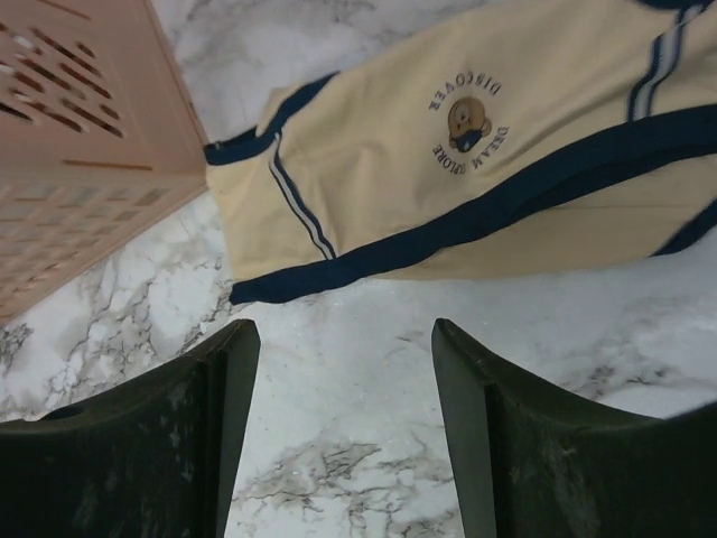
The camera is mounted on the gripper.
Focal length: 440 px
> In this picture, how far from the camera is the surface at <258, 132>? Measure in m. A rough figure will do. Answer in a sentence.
I'd estimate 0.21 m.
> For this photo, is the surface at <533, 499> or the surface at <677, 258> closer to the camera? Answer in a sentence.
That's the surface at <533, 499>.
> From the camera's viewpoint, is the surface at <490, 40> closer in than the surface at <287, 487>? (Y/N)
Y
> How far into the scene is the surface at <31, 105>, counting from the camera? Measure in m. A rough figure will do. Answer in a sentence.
The camera is 0.17 m from the surface at <31, 105>.
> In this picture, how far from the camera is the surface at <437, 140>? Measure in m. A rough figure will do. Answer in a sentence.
It's roughly 0.18 m from the lens.
